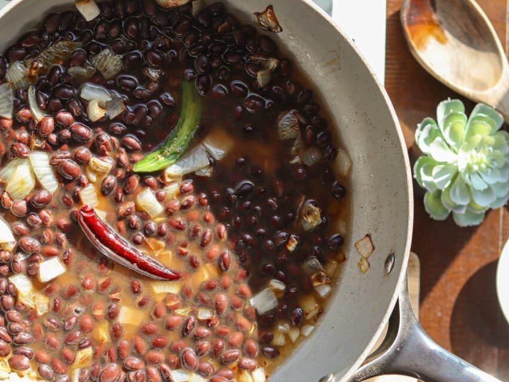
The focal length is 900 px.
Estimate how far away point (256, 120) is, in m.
0.526
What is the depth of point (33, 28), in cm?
49.7
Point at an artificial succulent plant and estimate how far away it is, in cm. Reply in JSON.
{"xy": [465, 162], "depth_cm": 57.8}
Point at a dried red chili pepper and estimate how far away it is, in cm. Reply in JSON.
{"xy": [120, 247], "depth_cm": 50.7}
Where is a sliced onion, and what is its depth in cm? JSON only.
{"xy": [52, 56], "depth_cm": 50.3}
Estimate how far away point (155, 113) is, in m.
0.513
